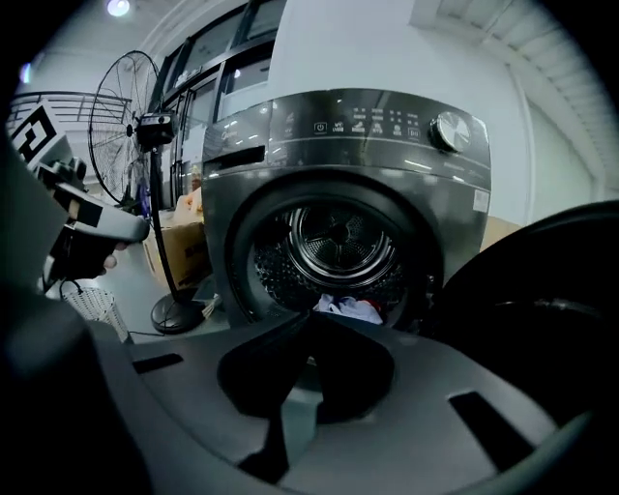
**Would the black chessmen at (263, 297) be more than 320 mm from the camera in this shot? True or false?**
I don't see the black chessmen anywhere in the frame.

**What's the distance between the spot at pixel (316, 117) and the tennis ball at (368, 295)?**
I can't spot any tennis ball.

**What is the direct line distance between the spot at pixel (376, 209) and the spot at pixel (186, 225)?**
1225 mm.

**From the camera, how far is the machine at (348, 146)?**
179 mm.

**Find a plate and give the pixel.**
No plate in view, so I can't say.

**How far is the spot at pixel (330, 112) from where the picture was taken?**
172 mm.

